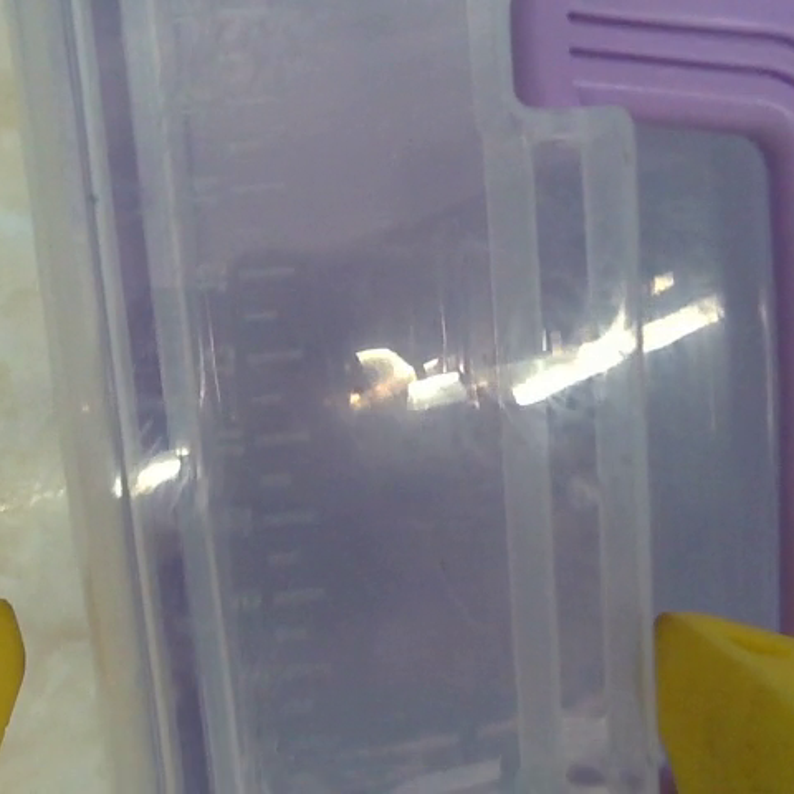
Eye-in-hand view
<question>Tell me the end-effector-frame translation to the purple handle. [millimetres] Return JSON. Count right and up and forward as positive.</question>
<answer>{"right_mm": 143, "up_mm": 76, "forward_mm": 168}</answer>
